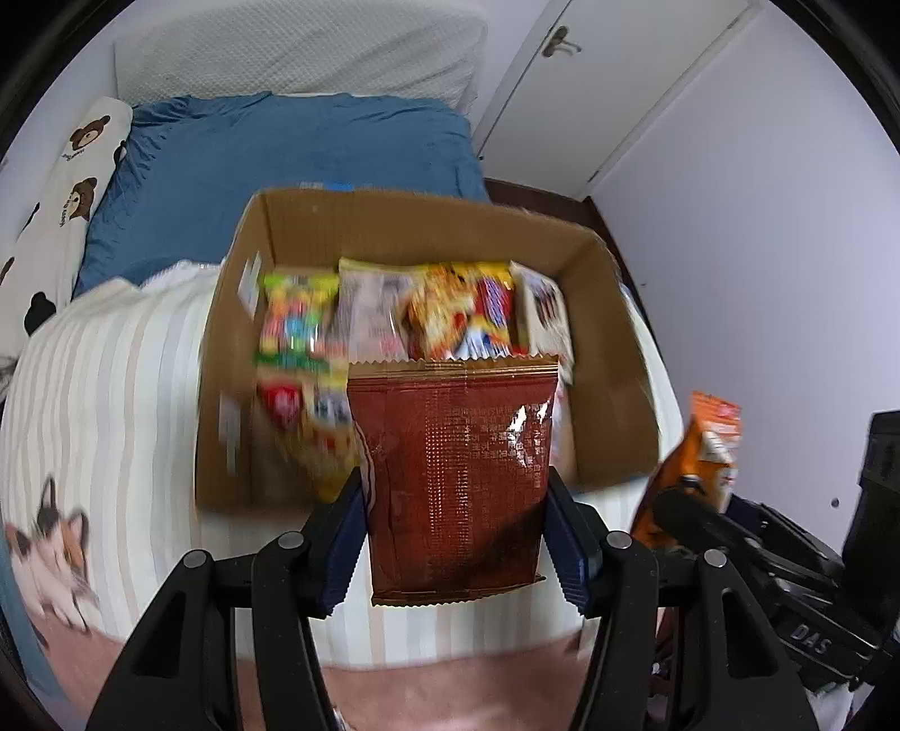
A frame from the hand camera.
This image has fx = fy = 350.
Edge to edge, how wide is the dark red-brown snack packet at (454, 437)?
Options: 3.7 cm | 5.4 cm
5.4 cm
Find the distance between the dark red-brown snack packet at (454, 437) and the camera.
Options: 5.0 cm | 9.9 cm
9.9 cm
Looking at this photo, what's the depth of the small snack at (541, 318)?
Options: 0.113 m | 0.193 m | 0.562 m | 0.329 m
0.329 m
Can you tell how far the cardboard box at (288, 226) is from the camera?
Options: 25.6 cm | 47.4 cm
25.6 cm
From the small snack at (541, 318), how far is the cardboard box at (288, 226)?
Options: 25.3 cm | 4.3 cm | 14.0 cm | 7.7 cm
25.3 cm
